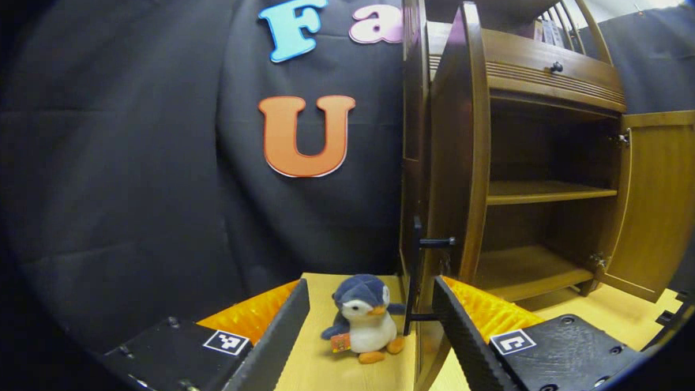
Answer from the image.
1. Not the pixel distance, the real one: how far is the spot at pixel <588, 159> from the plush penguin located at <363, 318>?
About 72.8 centimeters.
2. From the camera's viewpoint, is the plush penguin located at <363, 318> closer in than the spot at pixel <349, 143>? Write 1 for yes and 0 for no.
1
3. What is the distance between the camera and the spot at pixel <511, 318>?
I'd say 8.4 centimeters.
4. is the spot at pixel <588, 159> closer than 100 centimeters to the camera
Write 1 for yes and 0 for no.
1
